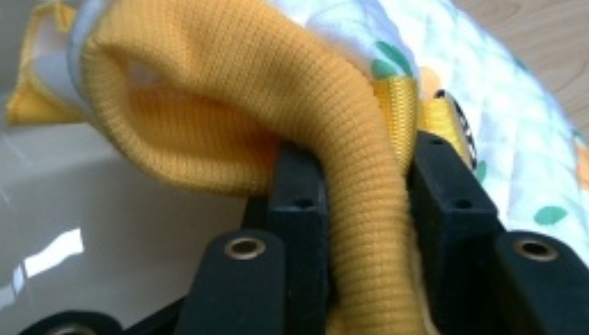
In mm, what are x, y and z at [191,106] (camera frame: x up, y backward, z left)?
(12, -96, 20)

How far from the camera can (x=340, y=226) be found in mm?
83

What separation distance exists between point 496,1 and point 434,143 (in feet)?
1.02

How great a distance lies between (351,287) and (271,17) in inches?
1.87

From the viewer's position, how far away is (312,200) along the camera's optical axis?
7.8cm

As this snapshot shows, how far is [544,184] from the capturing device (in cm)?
11.2

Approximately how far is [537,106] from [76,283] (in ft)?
0.58

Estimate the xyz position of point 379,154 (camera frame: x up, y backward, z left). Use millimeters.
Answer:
(2, -84, -14)

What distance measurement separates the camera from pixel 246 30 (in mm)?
85

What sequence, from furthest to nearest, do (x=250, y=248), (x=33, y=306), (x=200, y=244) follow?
1. (x=200, y=244)
2. (x=33, y=306)
3. (x=250, y=248)

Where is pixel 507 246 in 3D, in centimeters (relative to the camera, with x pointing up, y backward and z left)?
(-1.1, -7.0, -3.0)

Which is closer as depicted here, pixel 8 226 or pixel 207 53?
pixel 207 53

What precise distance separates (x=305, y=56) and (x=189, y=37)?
0.02 meters

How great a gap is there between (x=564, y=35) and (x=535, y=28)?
0.03m

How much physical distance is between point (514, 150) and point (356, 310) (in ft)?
0.22

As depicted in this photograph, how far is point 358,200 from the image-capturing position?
8.2 centimetres

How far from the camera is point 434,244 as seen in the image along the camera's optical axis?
7.7cm

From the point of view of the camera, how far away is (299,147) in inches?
3.67

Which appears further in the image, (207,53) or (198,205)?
(198,205)

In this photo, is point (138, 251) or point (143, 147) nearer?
point (143, 147)

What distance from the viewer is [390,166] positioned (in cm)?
8.5

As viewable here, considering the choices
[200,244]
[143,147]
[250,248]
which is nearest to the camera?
[250,248]

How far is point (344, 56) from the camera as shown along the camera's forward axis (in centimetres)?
8.9
